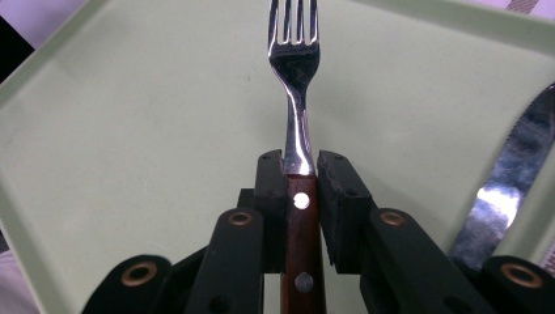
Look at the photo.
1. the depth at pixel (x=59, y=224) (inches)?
7 inches
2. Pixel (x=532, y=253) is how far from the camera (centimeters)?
11 centimeters
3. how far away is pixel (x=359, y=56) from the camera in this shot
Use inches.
7 inches
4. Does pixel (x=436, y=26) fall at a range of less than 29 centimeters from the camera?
yes
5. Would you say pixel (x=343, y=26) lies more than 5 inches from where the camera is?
yes
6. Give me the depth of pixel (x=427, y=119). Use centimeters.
14 centimeters
